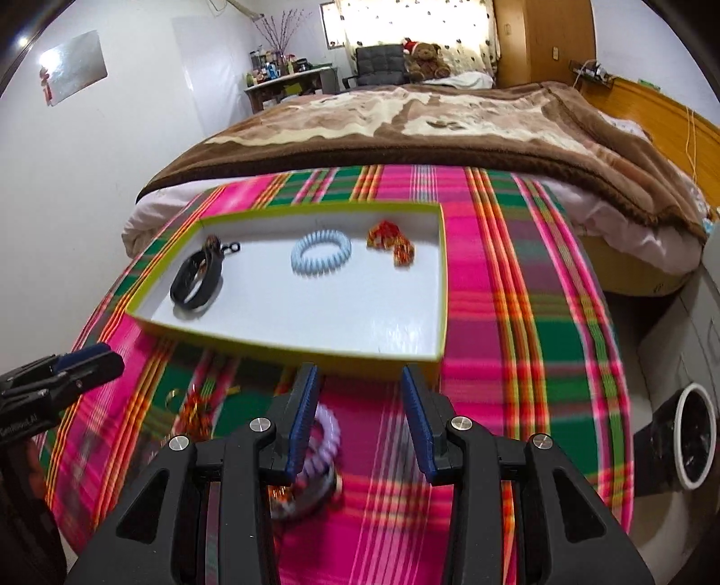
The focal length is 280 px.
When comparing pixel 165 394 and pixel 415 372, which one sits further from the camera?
pixel 165 394

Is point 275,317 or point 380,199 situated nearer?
point 275,317

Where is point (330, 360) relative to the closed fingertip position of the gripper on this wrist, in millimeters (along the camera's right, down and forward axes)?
(-16, -4, 20)

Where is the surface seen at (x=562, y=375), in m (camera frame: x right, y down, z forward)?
(0.131, 0.047, 0.138)

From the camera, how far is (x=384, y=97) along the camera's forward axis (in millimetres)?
1066

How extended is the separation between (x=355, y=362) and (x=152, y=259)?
0.342 m

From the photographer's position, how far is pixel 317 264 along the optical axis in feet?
0.744

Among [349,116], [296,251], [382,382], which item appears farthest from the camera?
[349,116]

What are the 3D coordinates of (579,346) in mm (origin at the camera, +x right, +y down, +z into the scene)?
(156, 31, 147)

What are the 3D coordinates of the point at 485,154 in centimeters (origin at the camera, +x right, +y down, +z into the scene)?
(22.2, -25.9, 39.8)

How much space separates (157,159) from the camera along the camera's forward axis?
3.801ft

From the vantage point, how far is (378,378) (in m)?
0.159

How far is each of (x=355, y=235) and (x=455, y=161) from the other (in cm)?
30.0

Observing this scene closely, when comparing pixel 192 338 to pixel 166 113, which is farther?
pixel 166 113

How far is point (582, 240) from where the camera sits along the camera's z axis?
41.8 cm

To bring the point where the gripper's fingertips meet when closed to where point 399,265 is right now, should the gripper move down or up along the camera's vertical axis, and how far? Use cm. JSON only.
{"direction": "up", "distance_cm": 6.6}

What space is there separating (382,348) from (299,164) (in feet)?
1.526

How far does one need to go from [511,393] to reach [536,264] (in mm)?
122

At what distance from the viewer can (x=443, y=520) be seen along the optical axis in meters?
0.103

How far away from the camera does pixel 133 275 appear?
293mm

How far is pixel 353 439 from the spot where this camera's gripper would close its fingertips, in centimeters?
4.1

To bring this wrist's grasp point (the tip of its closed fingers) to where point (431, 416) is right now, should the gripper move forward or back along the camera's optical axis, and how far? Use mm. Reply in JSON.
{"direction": "back", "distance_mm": 47}

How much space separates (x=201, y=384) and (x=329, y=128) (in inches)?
31.84

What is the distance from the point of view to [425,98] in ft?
3.501

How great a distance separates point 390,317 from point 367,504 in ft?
0.399

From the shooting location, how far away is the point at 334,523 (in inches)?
4.30

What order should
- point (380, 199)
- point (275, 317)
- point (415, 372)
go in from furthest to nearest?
point (380, 199) → point (275, 317) → point (415, 372)
